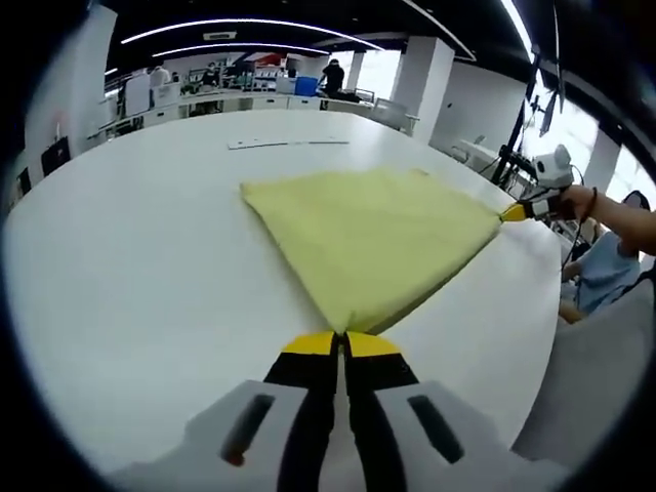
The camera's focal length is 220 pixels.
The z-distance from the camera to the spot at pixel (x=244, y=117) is 63.5cm.
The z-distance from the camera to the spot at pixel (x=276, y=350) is 12.2cm.
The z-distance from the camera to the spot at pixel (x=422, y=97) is 320.6cm.
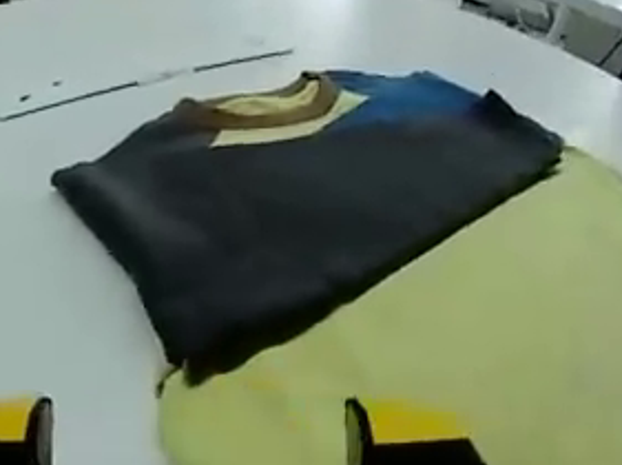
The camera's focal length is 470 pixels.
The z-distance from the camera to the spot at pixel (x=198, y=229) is 21.8cm.
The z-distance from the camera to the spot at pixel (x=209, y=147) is 27.8cm.
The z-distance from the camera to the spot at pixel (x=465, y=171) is 28.4cm.
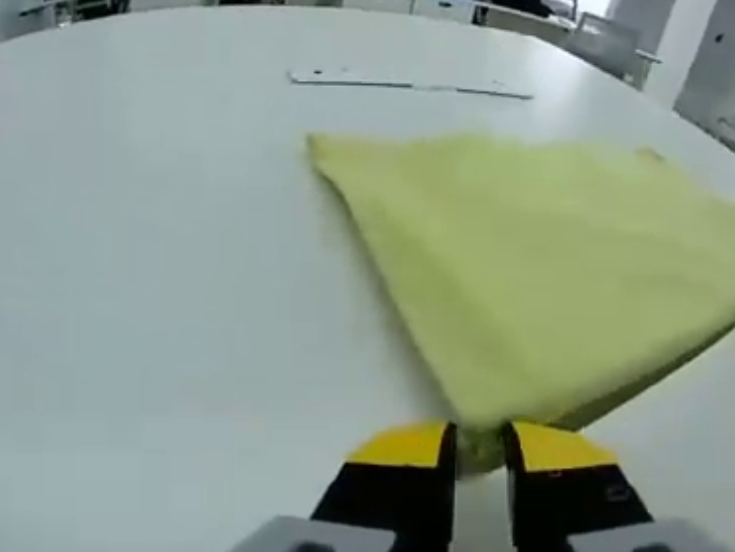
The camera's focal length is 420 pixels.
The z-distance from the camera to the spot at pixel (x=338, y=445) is 12.9cm.
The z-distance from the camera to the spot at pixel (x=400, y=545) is 6.5cm.
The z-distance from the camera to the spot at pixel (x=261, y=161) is 26.0cm.
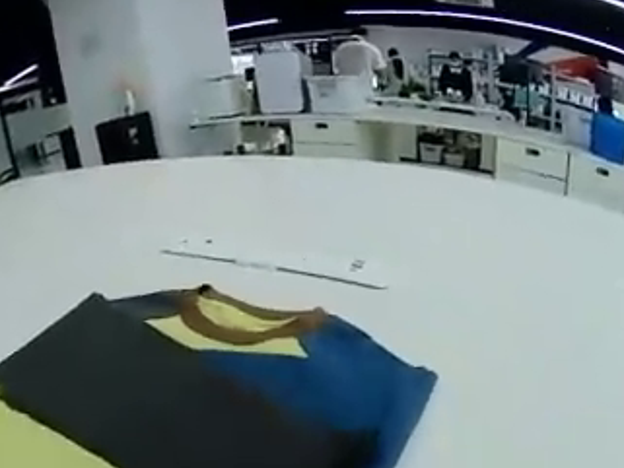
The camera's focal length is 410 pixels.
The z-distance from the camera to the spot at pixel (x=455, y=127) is 210.8cm.
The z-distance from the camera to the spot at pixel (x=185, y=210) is 65.9cm.
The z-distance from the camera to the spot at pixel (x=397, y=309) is 36.2cm.
